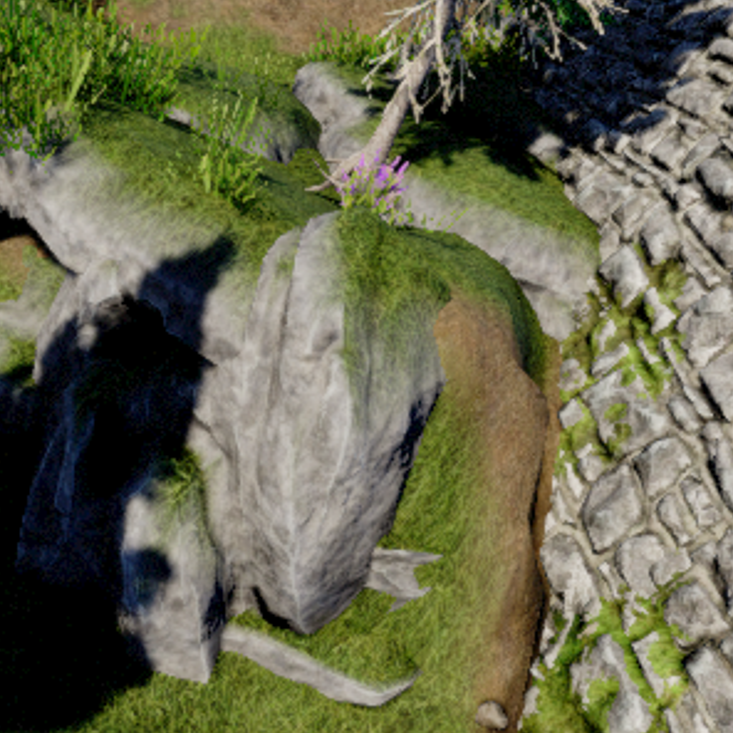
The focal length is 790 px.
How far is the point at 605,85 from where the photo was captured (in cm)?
1134

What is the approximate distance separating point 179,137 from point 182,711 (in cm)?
532

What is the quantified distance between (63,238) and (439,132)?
5.90 metres

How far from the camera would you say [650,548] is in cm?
660

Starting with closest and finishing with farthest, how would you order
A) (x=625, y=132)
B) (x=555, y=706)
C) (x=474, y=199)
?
(x=555, y=706) < (x=474, y=199) < (x=625, y=132)

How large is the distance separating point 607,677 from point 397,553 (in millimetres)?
1881

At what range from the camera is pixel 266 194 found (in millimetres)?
7575

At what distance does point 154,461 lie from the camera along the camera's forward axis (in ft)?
19.1

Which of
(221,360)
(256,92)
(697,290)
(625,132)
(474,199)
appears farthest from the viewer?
(256,92)

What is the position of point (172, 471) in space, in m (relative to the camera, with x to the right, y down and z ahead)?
(-1.44, 0.76, 5.79)

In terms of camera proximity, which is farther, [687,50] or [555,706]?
[687,50]

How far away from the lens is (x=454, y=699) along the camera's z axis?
640 cm

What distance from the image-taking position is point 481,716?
6299mm

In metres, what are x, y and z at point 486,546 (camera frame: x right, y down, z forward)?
(0.97, 1.45, 6.55)

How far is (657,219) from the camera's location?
8.50 meters

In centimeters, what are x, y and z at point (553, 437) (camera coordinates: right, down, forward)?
(188, 70, 813)

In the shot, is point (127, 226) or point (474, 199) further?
point (474, 199)

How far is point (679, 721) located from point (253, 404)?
3754mm

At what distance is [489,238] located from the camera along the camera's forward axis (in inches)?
354

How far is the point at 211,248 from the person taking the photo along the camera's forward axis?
629 cm

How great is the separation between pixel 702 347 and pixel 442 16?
4.58 m

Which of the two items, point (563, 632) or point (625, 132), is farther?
point (625, 132)

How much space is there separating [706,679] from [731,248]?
3.75 metres
